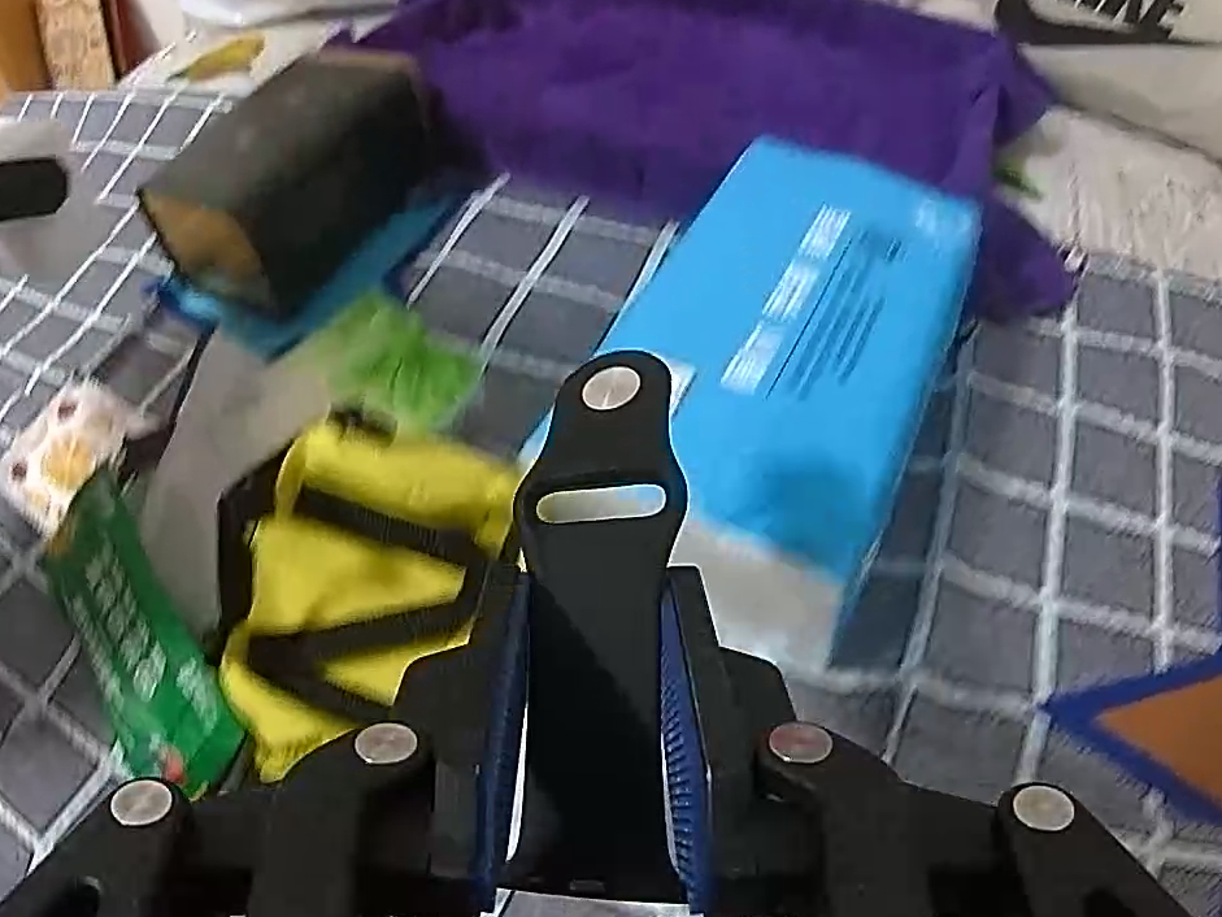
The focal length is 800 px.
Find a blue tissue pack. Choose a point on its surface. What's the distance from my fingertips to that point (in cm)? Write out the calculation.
Where the fingertips would meet: pixel (598, 607), depth ≈ 12.9 cm
Blue tissue pack: pixel (803, 314), depth ≈ 21.3 cm
Ahead = object depth - fingertip depth = 21.3 - 12.9 = 8.4 cm
Right of the fingertips ≈ 5.7 cm
Down from the fingertips ≈ -5.6 cm
Distance = √(ahead² + right² + down²) = √(8.4² + 5.7² + (-5.6)²) = 11.6 cm
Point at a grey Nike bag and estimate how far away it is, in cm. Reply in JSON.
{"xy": [1184, 9], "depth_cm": 31.5}
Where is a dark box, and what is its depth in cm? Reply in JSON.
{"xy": [312, 161], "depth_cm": 29.9}
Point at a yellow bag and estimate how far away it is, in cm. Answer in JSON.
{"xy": [377, 548], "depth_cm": 20.5}
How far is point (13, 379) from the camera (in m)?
0.31
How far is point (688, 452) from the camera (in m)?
0.19
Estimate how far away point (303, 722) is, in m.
0.18
